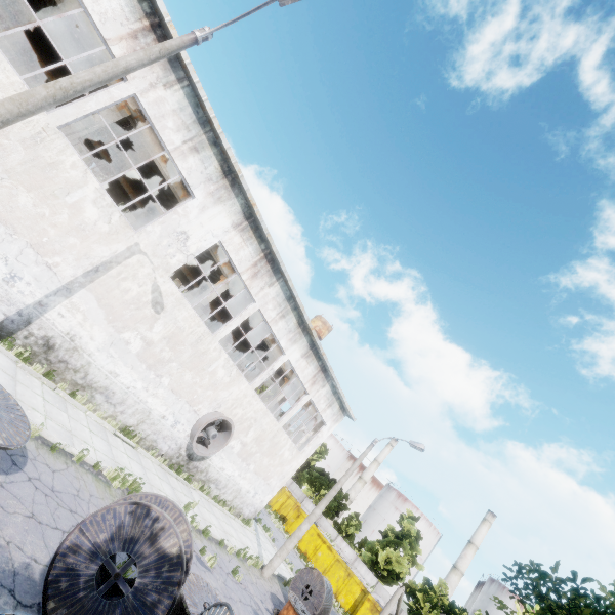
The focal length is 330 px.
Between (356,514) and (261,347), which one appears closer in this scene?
(261,347)

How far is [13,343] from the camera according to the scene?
10.7m

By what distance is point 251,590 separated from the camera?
13.7 meters

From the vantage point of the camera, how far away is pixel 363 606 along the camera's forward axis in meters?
27.8

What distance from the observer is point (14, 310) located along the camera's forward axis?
1041 centimetres

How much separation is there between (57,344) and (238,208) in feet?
27.7

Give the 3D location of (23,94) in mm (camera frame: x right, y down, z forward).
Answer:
(-5237, -3913, 5885)

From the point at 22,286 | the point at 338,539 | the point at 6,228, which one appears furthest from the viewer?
the point at 338,539

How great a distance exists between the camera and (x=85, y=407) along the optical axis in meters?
12.6

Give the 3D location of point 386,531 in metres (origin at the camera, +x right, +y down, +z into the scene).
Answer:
(9.01, 25.56, 38.25)

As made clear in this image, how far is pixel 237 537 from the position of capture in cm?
1756

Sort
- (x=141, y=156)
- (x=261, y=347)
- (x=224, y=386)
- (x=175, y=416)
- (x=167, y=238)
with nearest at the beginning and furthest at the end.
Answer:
(x=167, y=238)
(x=175, y=416)
(x=224, y=386)
(x=141, y=156)
(x=261, y=347)

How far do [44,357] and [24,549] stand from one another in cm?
751

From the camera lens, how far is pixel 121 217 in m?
11.4

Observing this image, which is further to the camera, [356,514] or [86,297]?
[356,514]

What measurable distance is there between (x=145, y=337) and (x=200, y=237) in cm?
468

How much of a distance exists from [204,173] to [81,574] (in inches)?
474

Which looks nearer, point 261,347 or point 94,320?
point 94,320

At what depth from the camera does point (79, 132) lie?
1211cm

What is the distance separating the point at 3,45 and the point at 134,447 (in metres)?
90.7

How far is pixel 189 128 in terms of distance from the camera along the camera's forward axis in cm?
1181

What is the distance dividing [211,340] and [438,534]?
69906mm

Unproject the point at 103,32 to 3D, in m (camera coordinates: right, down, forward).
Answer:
(-6.10, -8.19, 9.50)
